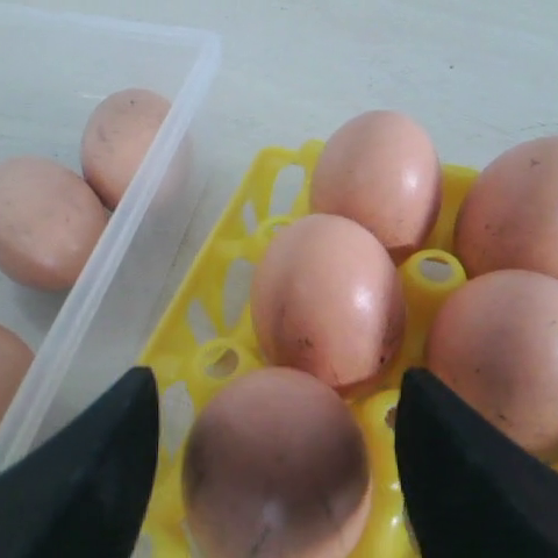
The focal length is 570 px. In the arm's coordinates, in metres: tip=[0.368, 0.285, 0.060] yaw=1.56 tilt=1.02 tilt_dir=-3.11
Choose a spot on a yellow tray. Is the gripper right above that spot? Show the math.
Yellow tray: at (220, 360)
Where the gripper would land: (280, 406)
Error right in the image: about -0.016 m
Error up in the image: about 0.021 m
Image right, in the arm's axes = (cos(yaw), sin(yaw)) = (cos(1.56), sin(1.56)) = (0.011, 1.000)
Image up, in the arm's axes = (-sin(yaw), cos(yaw)) = (-1.000, 0.011)
Move = error right * image right + error up * image up = -0.016 * (0.011, 1.000) + 0.021 * (-1.000, 0.011) = (-0.021, -0.016) m
Goal = tip + move = (0.368, 0.285) + (-0.021, -0.016) = (0.347, 0.269) m
Length of the move = sqrt((-0.021)^2 + (-0.016)^2) = 0.026 m
Lined up (within 0.02 m)? 0.026 >= 0.02, so no
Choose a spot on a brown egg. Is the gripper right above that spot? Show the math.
Brown egg: at (276, 464)
Where the gripper would land: (280, 406)
Error right in the image: about -0.001 m
Error up in the image: about -0.014 m
Image right, in the arm's axes = (cos(yaw), sin(yaw)) = (cos(1.56), sin(1.56)) = (0.011, 1.000)
Image up, in the arm's axes = (-sin(yaw), cos(yaw)) = (-1.000, 0.011)
Move = error right * image right + error up * image up = -0.001 * (0.011, 1.000) + (-0.014) * (-1.000, 0.011) = (0.014, -0.001) m
Goal = tip + move = (0.368, 0.285) + (0.014, -0.001) = (0.382, 0.284) m
Length of the move = sqrt(0.014^2 + (-0.001)^2) = 0.014 m
Lined up (within 0.02 m)? 0.014 < 0.02, so yes
